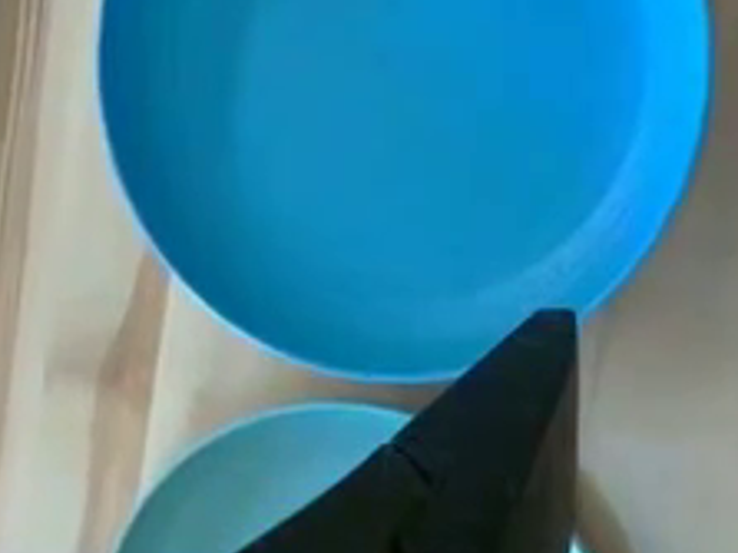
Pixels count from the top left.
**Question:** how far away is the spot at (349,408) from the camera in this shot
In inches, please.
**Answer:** 14.3 in from the camera.

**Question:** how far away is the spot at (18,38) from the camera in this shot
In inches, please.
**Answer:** 16.3 in from the camera.

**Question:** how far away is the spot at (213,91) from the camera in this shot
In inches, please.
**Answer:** 14.8 in from the camera.

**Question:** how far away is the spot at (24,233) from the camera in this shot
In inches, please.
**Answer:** 16.6 in from the camera.

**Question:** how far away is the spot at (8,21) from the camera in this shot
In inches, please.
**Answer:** 16.3 in from the camera.

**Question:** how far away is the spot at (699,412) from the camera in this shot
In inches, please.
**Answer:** 13.3 in from the camera.

